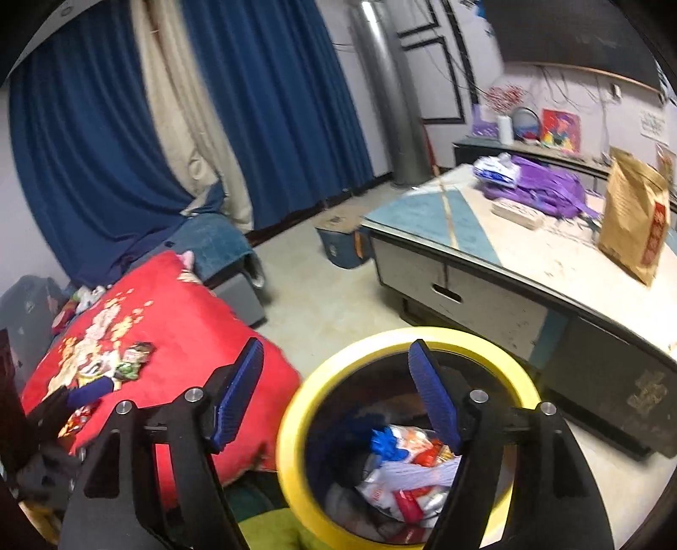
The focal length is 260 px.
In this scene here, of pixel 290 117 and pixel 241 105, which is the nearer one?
pixel 241 105

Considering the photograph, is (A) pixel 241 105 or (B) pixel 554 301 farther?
(A) pixel 241 105

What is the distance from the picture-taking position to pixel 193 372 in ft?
0.82

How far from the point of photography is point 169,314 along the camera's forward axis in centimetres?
36.6

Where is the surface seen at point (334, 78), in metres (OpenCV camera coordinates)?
(-0.012, -1.586, 1.622)

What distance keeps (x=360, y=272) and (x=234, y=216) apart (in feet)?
3.45

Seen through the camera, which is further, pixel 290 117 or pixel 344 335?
pixel 290 117

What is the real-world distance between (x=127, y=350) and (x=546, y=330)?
77.5 cm

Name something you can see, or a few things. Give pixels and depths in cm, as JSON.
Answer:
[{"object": "low table", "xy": [528, 262], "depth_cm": 44.0}]

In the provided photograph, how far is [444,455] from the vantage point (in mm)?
328

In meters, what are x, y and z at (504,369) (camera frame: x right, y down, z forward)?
(0.179, 0.098, 0.221)

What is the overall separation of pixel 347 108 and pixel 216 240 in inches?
61.87

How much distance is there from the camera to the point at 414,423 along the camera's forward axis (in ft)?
1.27

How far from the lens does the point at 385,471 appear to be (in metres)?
0.32

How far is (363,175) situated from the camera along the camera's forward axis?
84.23 inches

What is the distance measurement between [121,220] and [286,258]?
121.1 centimetres

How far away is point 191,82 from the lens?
1140 mm

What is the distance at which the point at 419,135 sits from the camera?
1879mm
